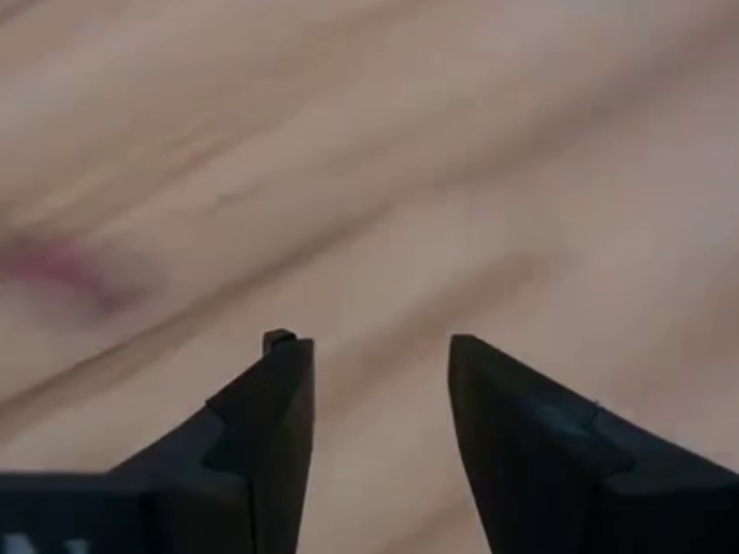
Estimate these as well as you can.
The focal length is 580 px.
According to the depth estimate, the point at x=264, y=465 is 0.062 m from the camera.
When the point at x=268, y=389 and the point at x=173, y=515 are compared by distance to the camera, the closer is the point at x=173, y=515.
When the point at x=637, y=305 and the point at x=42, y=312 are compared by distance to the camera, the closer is the point at x=42, y=312.
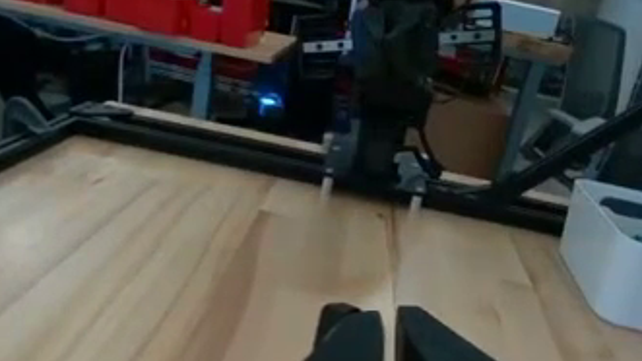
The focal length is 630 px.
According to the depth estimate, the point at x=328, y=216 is 0.675 m from the camera.
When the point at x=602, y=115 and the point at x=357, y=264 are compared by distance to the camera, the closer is the point at x=357, y=264.
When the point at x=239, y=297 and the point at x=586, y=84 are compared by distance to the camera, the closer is the point at x=239, y=297.
